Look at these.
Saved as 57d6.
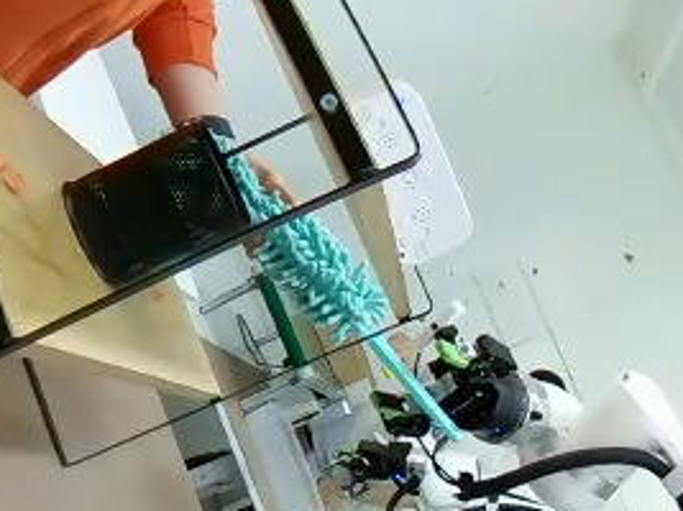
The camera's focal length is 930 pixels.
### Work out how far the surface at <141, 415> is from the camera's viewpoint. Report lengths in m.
1.08

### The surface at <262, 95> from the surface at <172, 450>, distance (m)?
1.80

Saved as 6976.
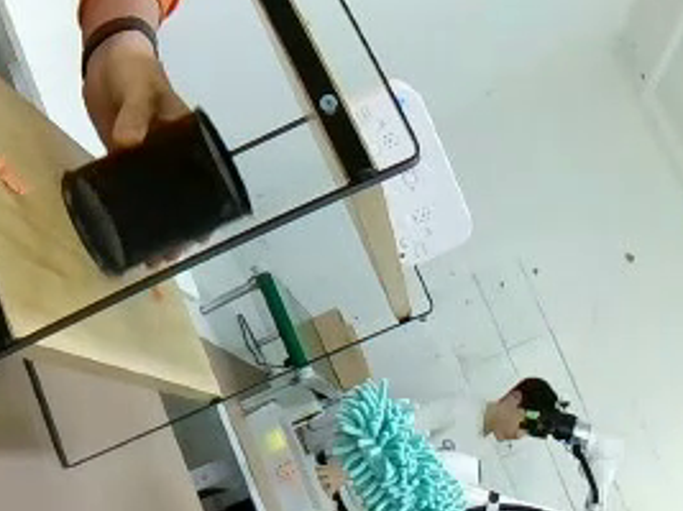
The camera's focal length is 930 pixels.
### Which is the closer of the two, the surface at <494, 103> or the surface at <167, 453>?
surface at <167, 453>

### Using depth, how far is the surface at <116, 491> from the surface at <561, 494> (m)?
3.18

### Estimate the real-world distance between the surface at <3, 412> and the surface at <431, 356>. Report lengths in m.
3.30

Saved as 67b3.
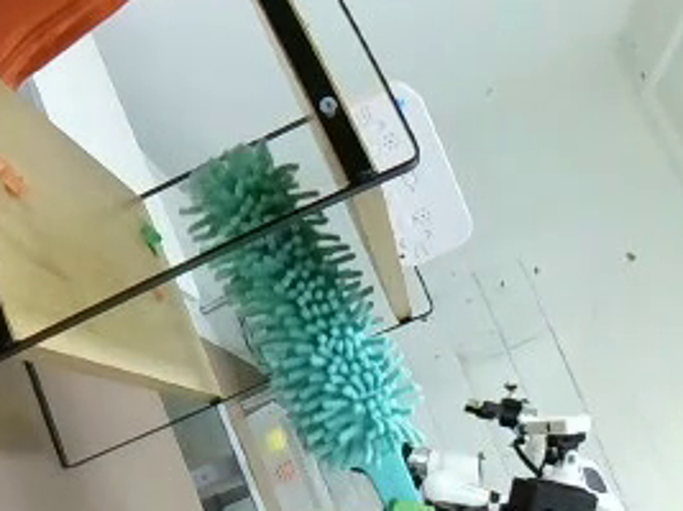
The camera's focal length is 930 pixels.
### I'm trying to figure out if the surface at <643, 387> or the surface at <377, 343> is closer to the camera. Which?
surface at <377, 343>

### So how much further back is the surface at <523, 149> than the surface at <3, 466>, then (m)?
3.39

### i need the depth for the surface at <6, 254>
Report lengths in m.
0.43

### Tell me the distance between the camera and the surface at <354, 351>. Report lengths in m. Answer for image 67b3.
0.73

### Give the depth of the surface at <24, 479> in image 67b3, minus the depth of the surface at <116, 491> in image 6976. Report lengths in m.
-0.19

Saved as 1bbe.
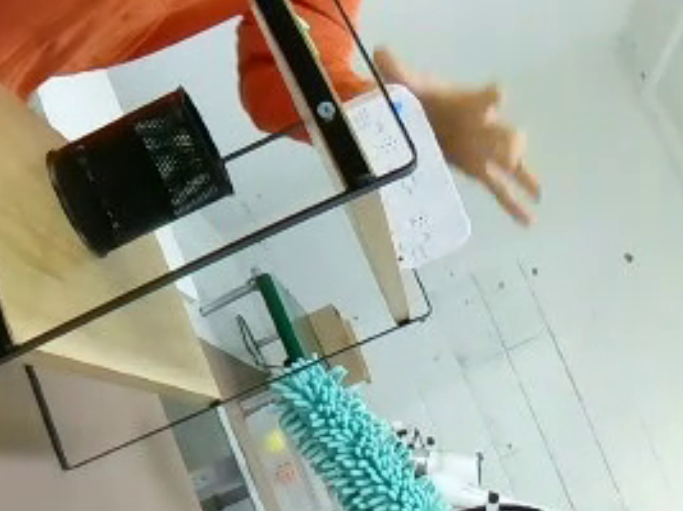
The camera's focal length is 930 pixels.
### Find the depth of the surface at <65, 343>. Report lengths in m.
0.46

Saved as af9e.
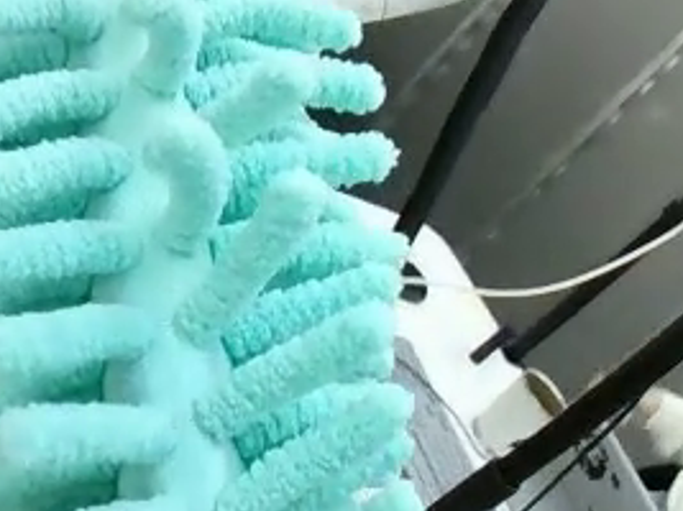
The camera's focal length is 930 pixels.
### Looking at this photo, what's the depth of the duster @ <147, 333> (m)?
0.10

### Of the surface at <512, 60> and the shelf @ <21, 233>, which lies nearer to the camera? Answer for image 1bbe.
shelf @ <21, 233>

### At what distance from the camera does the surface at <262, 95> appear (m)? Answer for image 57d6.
2.77

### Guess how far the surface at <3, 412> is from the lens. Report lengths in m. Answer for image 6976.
0.71

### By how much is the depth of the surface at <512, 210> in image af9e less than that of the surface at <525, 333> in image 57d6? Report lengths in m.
1.30

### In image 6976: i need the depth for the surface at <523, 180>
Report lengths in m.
4.04

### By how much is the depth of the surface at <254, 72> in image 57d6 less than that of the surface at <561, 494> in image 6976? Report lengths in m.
1.07

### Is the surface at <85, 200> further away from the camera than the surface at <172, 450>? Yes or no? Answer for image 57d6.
no

